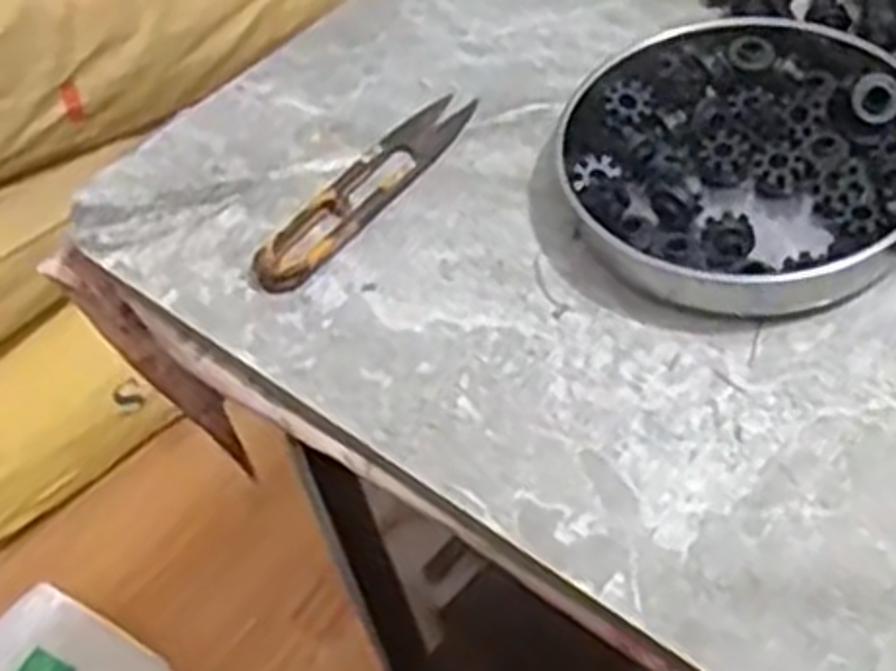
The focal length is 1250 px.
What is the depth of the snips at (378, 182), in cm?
48.5
